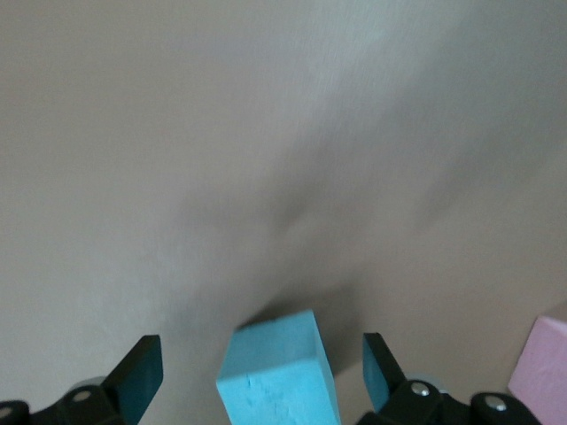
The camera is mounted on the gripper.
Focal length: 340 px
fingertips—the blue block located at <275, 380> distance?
Around 4.2 cm.
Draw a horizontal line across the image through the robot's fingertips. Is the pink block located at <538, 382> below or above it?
Below.
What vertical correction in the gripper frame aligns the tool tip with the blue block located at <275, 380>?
Down 3.5 cm.
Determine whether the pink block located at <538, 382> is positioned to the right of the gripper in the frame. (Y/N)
Y.
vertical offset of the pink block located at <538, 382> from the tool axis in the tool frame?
Down 6.3 cm.
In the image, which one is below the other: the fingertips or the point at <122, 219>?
The fingertips.
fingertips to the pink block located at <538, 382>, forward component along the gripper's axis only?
Around 5.9 cm.
